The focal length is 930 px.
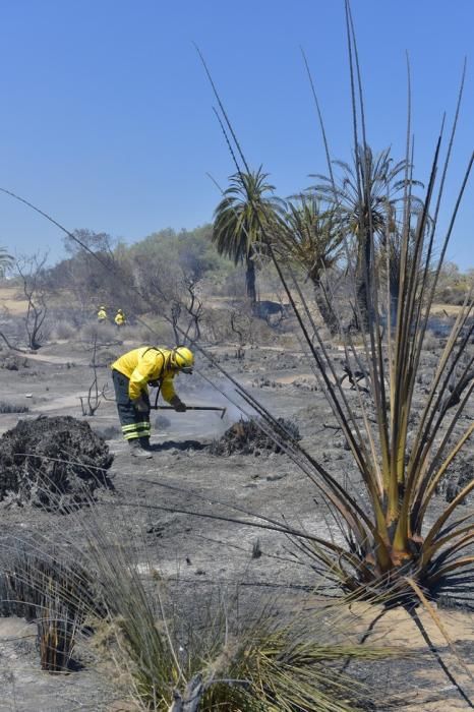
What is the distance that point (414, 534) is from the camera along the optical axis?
15.9ft

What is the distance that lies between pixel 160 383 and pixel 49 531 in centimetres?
503

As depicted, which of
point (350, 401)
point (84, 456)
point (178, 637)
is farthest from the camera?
point (350, 401)

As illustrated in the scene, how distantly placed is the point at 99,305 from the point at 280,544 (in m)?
46.7

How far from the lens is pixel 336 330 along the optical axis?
7.33 meters

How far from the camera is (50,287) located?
61.0 m

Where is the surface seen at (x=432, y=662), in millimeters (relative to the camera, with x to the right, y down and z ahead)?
(891, 1396, 4227)

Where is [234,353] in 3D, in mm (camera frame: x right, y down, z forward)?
(-87, -87, 31953)

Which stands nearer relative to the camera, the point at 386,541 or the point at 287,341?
the point at 386,541

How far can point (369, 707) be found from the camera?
3.68 meters

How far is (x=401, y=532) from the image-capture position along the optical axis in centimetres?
475

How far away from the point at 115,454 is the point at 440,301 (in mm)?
37363

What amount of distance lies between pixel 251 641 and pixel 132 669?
0.48 meters

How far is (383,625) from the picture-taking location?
4520 mm

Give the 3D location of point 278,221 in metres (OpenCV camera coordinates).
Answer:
(0.24, -0.79, 5.44)

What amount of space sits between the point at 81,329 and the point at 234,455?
1302 inches

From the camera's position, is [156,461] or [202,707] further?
[156,461]

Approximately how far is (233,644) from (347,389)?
633 inches

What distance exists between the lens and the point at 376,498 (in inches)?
187

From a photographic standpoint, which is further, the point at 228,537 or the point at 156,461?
the point at 156,461

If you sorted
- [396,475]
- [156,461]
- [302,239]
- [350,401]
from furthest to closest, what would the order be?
[350,401], [156,461], [302,239], [396,475]

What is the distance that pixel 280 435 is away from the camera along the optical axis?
5.69m

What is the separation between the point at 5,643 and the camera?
4762mm
